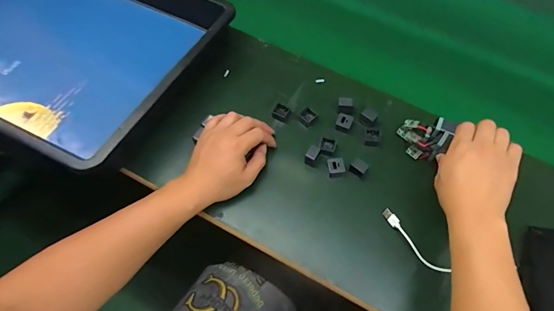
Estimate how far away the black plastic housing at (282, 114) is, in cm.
59.2
